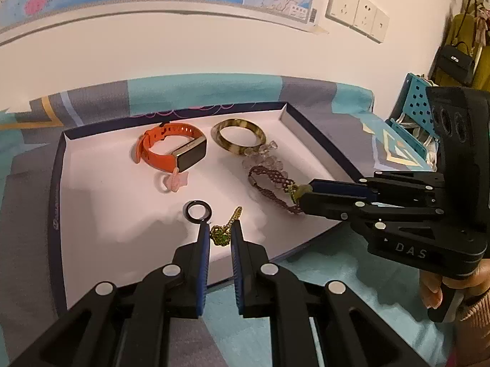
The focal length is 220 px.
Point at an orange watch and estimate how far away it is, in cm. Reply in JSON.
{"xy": [184, 157], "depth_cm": 20.4}
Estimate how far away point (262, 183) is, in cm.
21.8
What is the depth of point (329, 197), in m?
0.147
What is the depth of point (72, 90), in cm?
22.8
